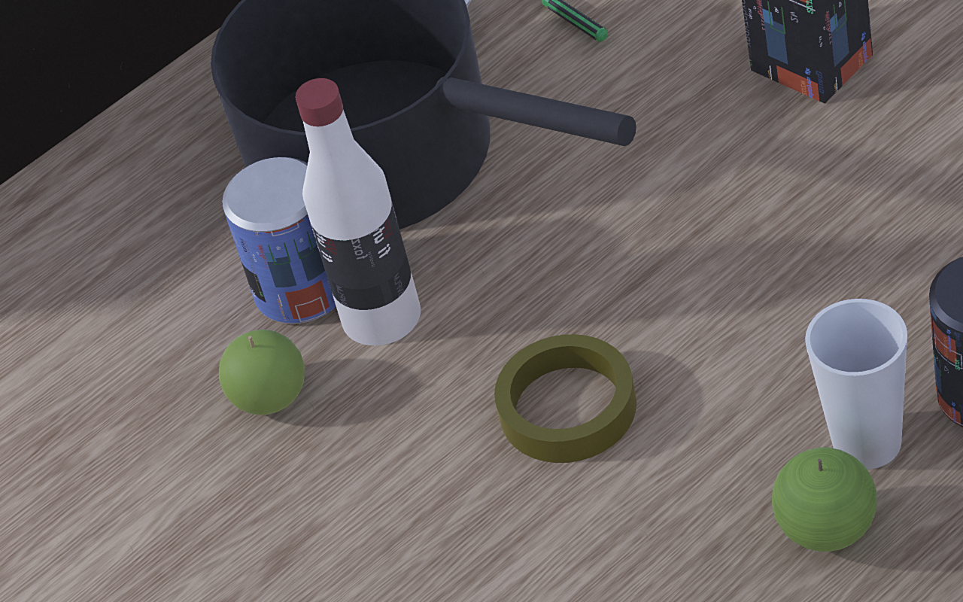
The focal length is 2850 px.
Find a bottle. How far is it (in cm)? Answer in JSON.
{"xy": [354, 224], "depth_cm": 200.8}
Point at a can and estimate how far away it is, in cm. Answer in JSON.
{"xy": [277, 241], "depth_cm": 205.9}
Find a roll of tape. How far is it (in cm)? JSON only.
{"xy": [574, 437], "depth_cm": 198.3}
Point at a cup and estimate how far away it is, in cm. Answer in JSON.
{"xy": [861, 377], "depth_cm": 186.5}
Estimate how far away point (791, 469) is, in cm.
188.8
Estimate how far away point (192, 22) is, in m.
2.440
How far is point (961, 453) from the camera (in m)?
1.948
